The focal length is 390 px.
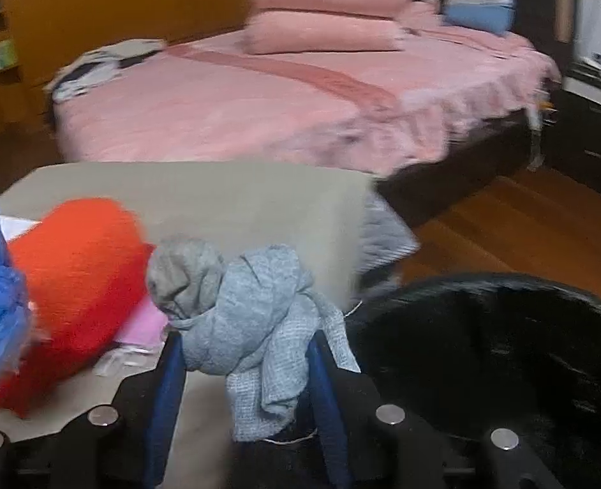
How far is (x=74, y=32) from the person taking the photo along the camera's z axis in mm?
2379

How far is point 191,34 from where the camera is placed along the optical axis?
300.0 centimetres

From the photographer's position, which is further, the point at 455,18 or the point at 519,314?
the point at 455,18

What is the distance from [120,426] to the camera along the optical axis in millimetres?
71

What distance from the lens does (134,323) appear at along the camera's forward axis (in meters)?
0.286

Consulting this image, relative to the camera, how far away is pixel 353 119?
874 mm

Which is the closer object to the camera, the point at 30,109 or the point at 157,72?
the point at 157,72

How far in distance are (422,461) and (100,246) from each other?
1.045 feet

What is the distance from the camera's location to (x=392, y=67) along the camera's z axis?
1.136 meters

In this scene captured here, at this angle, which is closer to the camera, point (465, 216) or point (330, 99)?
point (330, 99)

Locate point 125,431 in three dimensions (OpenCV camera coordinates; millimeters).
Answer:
(-36, 41, 71)

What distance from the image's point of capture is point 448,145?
1088 millimetres

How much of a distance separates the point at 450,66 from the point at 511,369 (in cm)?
115.6

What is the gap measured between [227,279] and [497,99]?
140.5 cm

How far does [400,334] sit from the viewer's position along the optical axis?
291 millimetres

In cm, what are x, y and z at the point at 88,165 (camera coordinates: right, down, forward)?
(-36.0, -13.8, 59.2)

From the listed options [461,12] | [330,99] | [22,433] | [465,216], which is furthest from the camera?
[461,12]

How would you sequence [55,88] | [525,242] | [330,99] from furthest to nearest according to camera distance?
[55,88] → [525,242] → [330,99]

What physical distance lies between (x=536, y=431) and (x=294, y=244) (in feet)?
1.017

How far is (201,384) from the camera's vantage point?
25.8cm

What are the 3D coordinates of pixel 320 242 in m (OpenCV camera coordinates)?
(0.020, -0.002, 0.388)

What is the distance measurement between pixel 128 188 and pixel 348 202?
0.987 feet

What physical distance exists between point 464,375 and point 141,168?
51.0 centimetres
